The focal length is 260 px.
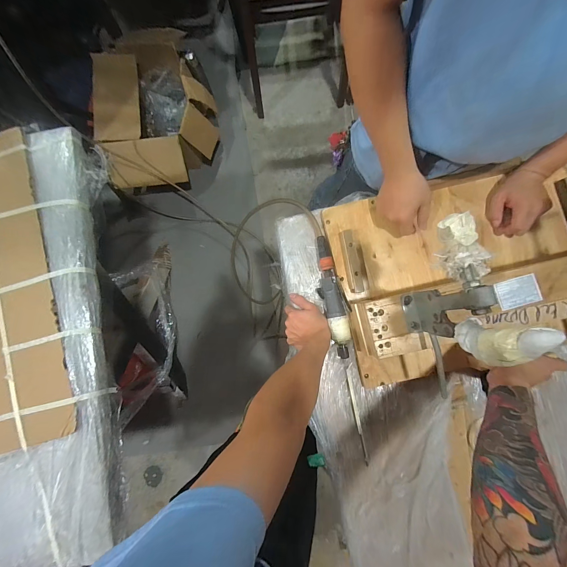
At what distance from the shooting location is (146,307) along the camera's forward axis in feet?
3.57

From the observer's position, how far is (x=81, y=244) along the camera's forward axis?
60.7cm

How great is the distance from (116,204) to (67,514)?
4.095 feet

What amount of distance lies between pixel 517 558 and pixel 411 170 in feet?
1.58

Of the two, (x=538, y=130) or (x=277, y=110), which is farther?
(x=277, y=110)

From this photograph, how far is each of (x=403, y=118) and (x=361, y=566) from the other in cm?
82.5

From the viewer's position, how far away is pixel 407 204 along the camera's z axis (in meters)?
0.47

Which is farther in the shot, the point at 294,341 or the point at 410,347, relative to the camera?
the point at 294,341

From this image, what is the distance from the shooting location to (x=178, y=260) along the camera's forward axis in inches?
53.32

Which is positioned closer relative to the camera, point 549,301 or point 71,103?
point 549,301

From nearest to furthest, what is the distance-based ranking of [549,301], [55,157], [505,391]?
1. [505,391]
2. [549,301]
3. [55,157]

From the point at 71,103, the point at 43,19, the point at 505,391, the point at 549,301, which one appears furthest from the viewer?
the point at 71,103

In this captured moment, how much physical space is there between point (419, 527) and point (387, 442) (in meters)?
0.16

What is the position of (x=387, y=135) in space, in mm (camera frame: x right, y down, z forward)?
(166, -238, 419)

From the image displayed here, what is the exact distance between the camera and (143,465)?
4.233 ft

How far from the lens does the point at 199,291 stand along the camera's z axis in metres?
1.40

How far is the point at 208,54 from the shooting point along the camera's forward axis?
4.691ft

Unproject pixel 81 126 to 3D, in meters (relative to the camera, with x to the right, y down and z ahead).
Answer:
(-1.156, -0.896, 1.492)

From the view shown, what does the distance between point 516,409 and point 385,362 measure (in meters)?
0.21

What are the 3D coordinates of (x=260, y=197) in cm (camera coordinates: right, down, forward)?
(-12.1, -44.5, 135.9)

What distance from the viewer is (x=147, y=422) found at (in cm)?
131.3

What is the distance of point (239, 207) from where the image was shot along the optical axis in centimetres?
136.8

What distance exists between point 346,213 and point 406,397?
16.03 inches
